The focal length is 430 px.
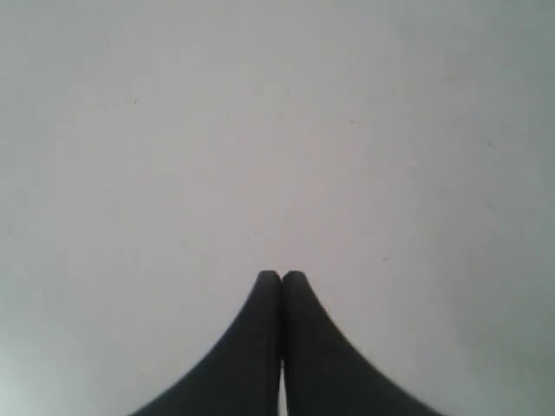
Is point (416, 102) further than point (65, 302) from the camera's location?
No

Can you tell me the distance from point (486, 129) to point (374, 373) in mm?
209

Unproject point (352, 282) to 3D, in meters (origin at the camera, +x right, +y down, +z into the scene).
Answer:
(0.043, 0.053, 0.242)

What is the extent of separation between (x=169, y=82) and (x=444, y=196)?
0.236 m

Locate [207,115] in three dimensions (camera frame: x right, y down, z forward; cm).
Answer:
(-5.3, -5.6, 32.7)

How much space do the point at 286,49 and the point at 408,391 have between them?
23.8cm

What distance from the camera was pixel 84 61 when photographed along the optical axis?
16.06 inches

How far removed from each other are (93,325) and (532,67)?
1.066ft

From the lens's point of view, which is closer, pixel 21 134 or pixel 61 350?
pixel 61 350

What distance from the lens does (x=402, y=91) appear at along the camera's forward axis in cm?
27.1

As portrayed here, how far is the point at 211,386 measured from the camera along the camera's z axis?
6.6cm

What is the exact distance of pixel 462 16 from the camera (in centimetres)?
27.4

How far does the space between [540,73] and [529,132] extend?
0.123ft

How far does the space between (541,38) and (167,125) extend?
0.848 ft

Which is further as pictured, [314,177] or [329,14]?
[329,14]

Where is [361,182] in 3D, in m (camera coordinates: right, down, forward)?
(0.052, -0.004, 0.260)

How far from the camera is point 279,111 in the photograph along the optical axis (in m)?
0.303

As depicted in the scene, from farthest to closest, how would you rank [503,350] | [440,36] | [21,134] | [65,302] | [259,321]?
[21,134] > [65,302] > [440,36] > [503,350] > [259,321]

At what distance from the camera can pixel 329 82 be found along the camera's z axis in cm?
29.5

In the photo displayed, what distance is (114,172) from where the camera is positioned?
34.3 cm

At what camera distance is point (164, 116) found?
34.4cm

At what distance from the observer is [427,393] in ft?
0.689

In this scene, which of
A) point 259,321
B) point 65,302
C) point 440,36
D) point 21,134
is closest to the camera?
point 259,321
